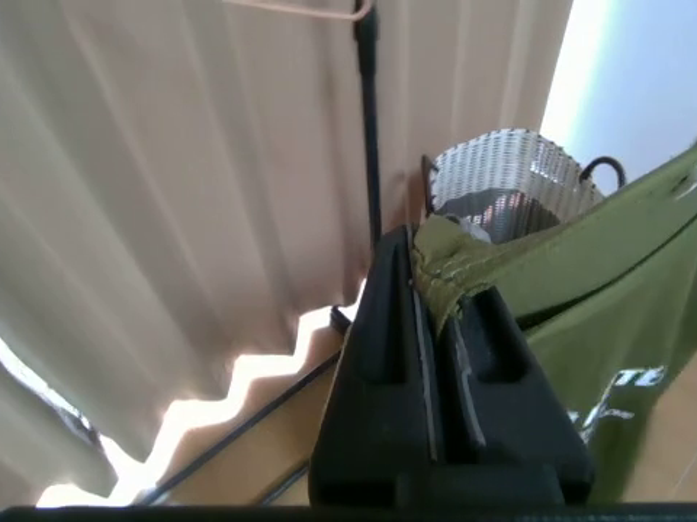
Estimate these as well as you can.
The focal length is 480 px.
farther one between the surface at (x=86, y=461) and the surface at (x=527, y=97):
the surface at (x=527, y=97)
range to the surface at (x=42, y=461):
896 millimeters
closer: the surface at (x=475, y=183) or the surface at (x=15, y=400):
the surface at (x=15, y=400)
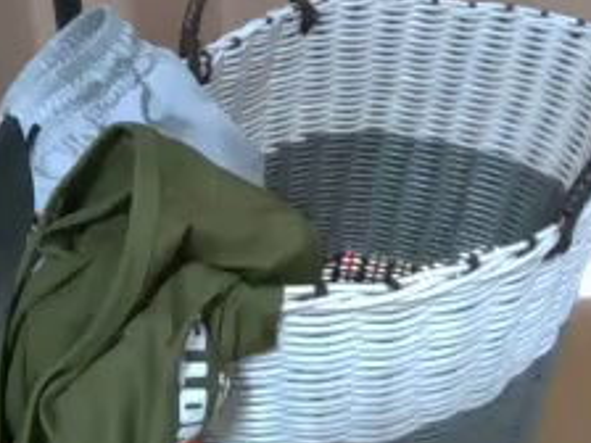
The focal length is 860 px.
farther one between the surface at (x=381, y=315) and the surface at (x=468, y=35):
the surface at (x=468, y=35)
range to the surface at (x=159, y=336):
405 millimeters
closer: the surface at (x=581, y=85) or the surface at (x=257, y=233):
the surface at (x=257, y=233)
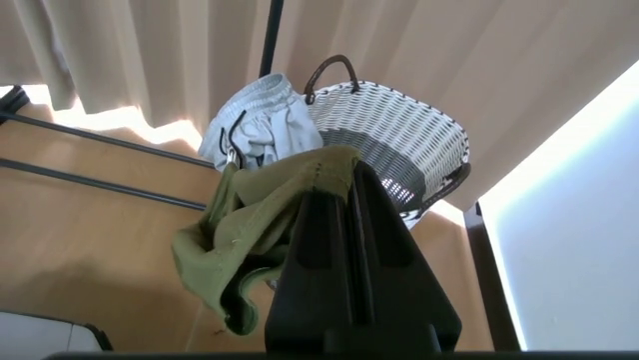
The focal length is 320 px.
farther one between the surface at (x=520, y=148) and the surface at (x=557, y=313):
the surface at (x=520, y=148)
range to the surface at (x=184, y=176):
993 millimeters
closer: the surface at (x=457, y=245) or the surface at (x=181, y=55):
the surface at (x=181, y=55)
